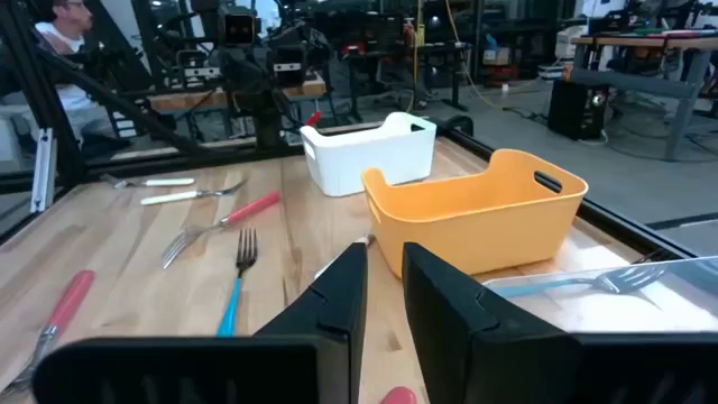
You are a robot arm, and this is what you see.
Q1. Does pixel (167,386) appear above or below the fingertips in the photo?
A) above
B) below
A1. B) below

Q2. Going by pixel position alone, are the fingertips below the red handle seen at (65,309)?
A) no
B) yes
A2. A) no

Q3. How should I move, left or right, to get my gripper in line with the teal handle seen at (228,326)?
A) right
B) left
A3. B) left

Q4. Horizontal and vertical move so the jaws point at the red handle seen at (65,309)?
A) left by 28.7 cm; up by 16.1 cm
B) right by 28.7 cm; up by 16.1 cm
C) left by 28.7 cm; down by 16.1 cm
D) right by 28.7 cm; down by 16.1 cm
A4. C) left by 28.7 cm; down by 16.1 cm

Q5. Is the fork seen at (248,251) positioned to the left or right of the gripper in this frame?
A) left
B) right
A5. A) left

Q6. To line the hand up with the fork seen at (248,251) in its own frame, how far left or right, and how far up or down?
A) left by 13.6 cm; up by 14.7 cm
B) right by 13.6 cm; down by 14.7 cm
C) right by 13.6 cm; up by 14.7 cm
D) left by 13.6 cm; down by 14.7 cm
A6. D) left by 13.6 cm; down by 14.7 cm

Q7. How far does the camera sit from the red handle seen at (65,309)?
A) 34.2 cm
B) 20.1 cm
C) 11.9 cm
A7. A) 34.2 cm

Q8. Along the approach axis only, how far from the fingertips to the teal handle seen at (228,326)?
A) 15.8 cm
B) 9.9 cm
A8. A) 15.8 cm

